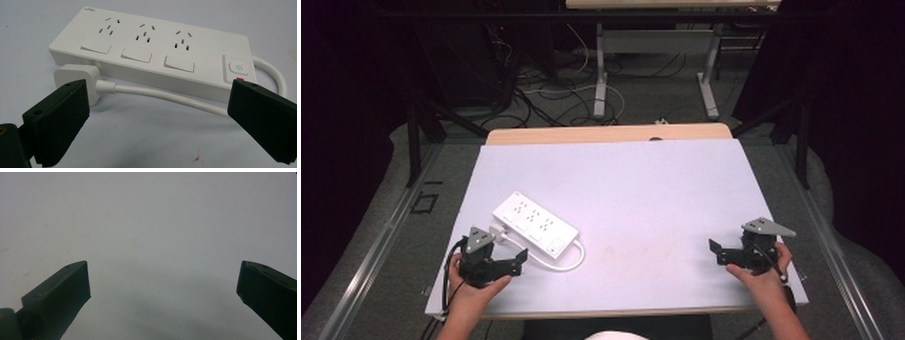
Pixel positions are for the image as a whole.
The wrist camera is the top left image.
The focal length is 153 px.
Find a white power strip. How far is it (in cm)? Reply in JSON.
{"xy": [154, 52], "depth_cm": 16.0}
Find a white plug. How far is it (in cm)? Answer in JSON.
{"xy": [68, 75], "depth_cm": 12.9}
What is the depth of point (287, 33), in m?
0.230
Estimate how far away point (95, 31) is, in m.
0.176
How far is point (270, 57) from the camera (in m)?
0.200
